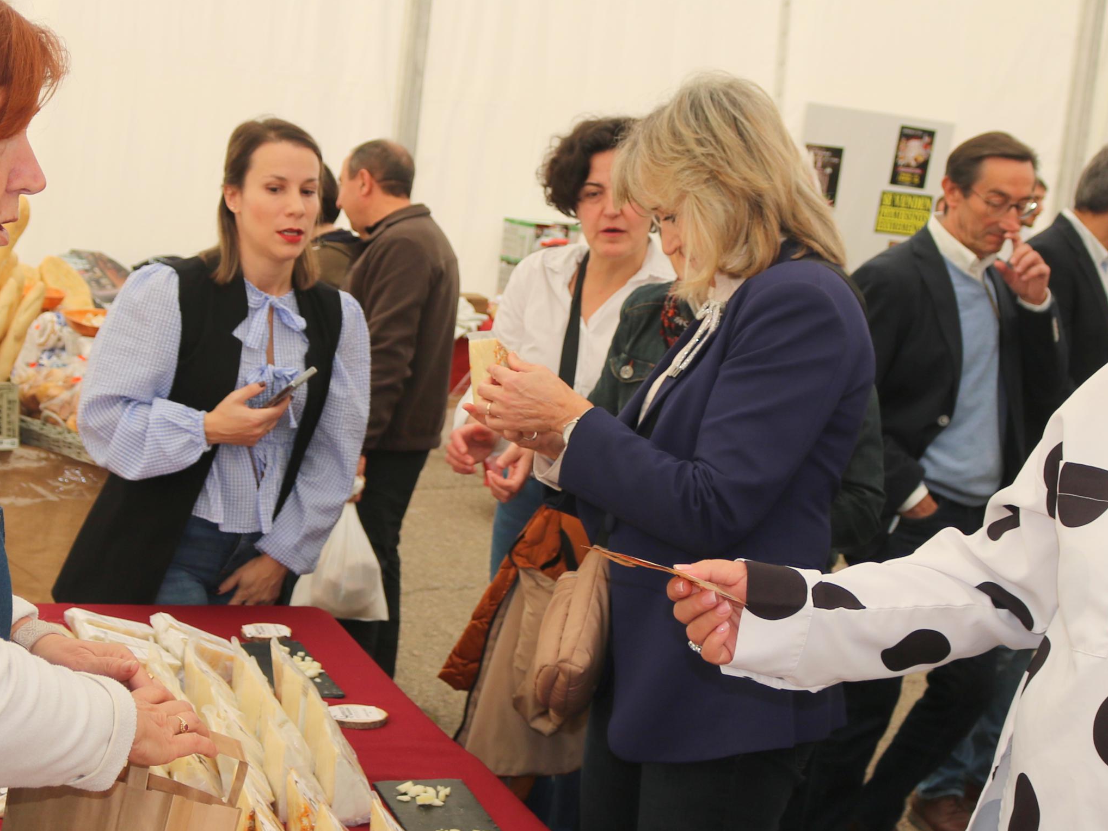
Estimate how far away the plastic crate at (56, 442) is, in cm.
416.0
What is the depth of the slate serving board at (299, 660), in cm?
231.7
